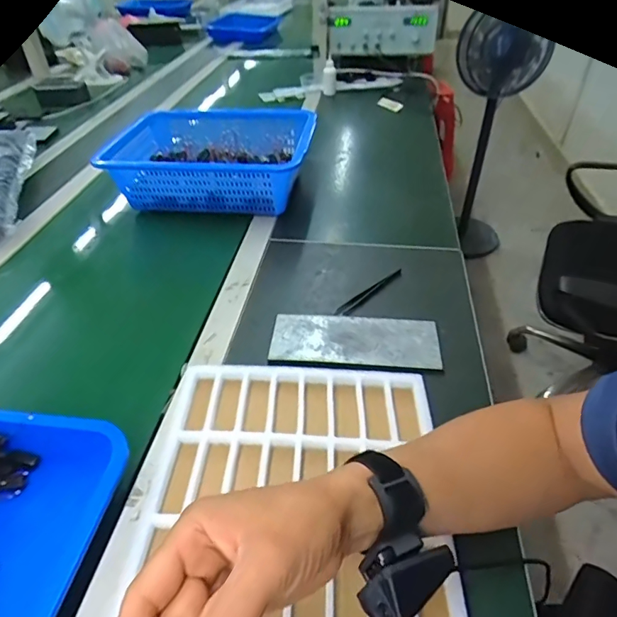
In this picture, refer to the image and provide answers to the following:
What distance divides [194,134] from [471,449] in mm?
718

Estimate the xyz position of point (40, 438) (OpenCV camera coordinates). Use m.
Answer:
(-0.258, 0.125, 0.437)

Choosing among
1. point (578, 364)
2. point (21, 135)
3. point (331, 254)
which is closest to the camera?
point (331, 254)

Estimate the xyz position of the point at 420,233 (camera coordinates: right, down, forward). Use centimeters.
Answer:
(25.5, -17.1, 103.7)

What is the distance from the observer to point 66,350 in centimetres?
92.0

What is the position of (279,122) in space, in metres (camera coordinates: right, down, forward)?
(-0.051, -0.329, 0.802)

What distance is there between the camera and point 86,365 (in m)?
0.930

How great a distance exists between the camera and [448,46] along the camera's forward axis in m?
1.229

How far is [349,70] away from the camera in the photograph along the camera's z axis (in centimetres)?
120.3

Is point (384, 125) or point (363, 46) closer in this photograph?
point (384, 125)

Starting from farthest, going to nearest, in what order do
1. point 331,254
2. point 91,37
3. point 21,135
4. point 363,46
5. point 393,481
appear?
1. point 91,37
2. point 363,46
3. point 21,135
4. point 331,254
5. point 393,481

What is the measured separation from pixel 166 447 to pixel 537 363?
1387 mm

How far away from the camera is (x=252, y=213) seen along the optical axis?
74.0 centimetres

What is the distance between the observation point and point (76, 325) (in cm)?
90.0

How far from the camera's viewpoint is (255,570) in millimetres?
223

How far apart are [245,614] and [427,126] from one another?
831mm

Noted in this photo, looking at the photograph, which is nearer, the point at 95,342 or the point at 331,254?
the point at 331,254

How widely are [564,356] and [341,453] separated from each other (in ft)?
4.175

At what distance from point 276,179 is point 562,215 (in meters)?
2.030

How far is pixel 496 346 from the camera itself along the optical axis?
5.011ft

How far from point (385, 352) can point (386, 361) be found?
0.039ft

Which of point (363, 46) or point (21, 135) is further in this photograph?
point (363, 46)

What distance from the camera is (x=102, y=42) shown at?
1.267 meters
